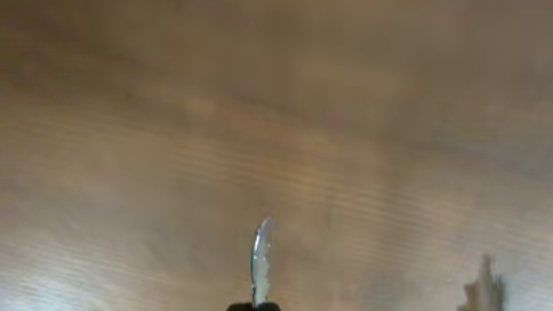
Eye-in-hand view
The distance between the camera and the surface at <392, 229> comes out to 142 mm.
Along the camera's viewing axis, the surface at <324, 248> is 144 mm out.
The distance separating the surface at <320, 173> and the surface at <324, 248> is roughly 25 mm.
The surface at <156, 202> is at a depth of 145 mm.
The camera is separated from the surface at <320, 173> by 141 mm.
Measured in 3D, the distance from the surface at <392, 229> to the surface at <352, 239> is 13 mm.
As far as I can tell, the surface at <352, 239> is 143 mm from the camera.
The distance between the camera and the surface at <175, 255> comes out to 147 mm.
